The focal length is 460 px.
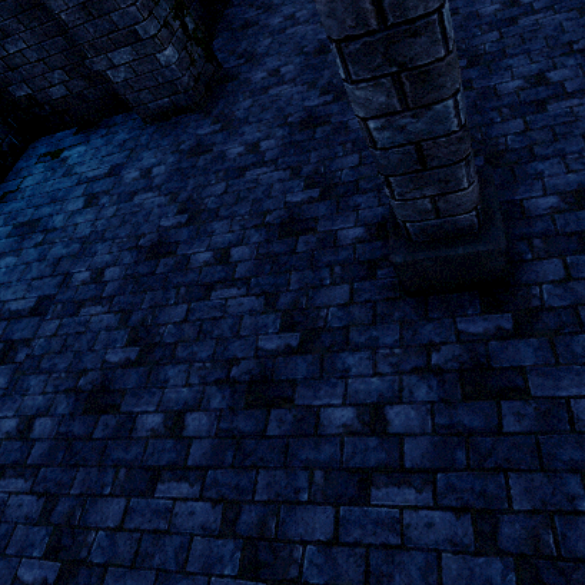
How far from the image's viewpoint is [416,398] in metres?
2.91

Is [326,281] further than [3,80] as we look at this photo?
No

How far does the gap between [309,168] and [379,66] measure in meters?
2.67

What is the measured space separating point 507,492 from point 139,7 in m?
5.72

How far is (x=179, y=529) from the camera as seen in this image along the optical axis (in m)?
3.17

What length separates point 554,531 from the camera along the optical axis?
230 cm

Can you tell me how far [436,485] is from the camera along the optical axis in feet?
8.63

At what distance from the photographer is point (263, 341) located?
11.9ft

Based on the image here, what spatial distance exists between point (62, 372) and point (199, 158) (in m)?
2.67

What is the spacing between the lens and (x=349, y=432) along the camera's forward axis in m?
2.99

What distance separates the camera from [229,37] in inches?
276

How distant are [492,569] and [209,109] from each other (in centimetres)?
564

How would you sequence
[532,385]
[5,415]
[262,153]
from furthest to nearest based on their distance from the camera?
1. [262,153]
2. [5,415]
3. [532,385]

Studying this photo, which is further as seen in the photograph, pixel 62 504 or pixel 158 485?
pixel 62 504

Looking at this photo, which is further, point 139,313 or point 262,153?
point 262,153

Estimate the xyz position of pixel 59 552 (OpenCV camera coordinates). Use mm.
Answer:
(-1519, 1686, 3463)

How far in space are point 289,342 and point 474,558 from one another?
1.74 meters

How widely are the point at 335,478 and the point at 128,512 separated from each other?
1469 mm

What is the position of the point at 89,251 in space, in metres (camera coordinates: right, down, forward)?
(-2.22, -0.49, 5.27)

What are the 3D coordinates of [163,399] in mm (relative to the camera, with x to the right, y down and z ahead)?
(-964, 789, 3755)

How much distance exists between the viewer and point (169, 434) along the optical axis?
3.57m

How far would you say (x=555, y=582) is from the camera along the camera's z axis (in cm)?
222

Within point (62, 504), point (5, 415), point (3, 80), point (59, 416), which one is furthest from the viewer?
point (3, 80)
